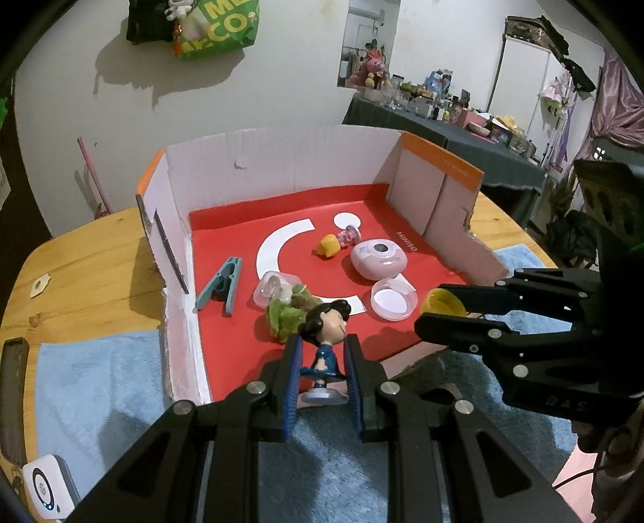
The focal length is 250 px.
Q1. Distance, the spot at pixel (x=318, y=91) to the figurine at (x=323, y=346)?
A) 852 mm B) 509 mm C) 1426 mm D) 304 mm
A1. C

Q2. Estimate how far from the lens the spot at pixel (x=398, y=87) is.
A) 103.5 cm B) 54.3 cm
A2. A

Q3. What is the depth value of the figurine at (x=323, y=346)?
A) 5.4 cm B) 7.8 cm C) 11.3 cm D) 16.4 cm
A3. C

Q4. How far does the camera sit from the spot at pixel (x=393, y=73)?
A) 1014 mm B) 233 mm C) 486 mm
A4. A

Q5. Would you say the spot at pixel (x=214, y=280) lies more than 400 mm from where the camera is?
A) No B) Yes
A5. A

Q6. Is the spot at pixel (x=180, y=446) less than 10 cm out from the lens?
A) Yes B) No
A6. A

